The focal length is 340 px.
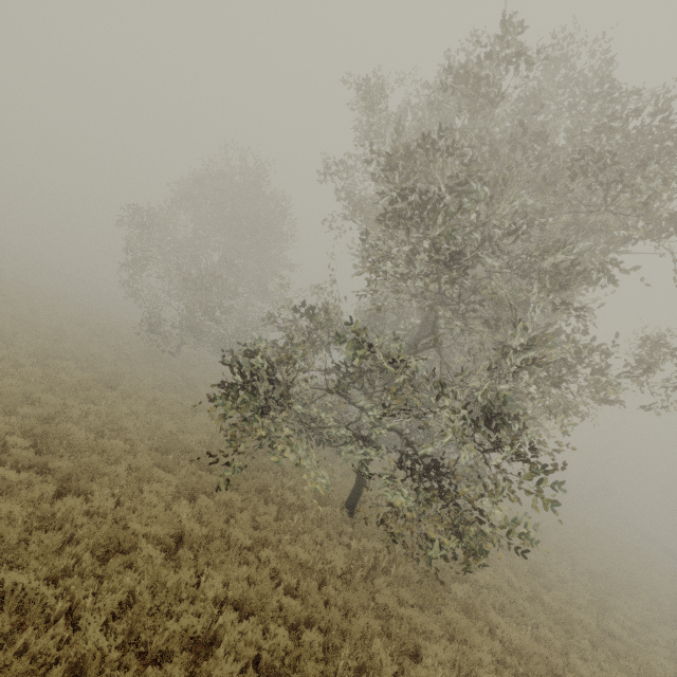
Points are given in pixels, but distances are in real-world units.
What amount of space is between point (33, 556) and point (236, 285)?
2427cm

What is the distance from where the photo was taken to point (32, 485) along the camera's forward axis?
23.2ft

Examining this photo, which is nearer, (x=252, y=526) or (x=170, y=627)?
(x=170, y=627)

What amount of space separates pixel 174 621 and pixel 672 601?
83.4 feet

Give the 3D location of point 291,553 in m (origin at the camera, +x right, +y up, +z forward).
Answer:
(-1.12, -5.12, 8.05)

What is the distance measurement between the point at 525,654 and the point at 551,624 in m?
2.65

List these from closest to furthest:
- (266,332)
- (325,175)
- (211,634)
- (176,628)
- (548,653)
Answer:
(176,628)
(211,634)
(548,653)
(325,175)
(266,332)

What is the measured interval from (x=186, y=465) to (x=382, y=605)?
6738 mm

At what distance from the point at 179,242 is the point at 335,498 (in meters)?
23.0

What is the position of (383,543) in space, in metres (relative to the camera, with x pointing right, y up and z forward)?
(1.45, -6.62, 10.95)

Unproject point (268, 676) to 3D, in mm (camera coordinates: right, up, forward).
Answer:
(-1139, -5472, 5480)

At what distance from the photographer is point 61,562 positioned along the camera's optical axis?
18.0ft

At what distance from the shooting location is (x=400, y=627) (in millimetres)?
7668

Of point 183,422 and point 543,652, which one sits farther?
point 183,422

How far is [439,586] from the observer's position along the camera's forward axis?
934 cm

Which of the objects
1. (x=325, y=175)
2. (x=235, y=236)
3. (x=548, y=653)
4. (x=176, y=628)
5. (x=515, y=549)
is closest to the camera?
(x=176, y=628)

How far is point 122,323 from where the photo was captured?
32.4m

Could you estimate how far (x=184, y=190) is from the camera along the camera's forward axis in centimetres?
2664

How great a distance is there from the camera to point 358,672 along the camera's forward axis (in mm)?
6129

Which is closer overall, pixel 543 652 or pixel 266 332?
pixel 543 652

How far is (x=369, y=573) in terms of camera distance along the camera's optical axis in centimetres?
914
